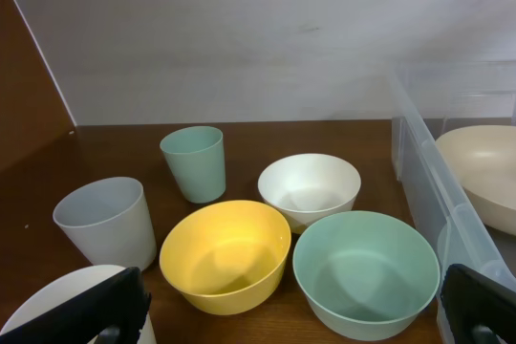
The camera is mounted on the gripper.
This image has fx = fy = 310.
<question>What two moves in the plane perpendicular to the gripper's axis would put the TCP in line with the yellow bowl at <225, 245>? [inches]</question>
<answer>Left by 2.9 inches and down by 5.2 inches.</answer>
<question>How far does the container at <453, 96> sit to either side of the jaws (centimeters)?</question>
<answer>Right by 21.7 centimeters.</answer>
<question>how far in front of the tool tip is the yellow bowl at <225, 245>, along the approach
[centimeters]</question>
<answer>Around 17.9 centimeters.</answer>
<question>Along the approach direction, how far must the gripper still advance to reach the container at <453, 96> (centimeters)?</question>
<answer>Around 36.6 centimeters.</answer>
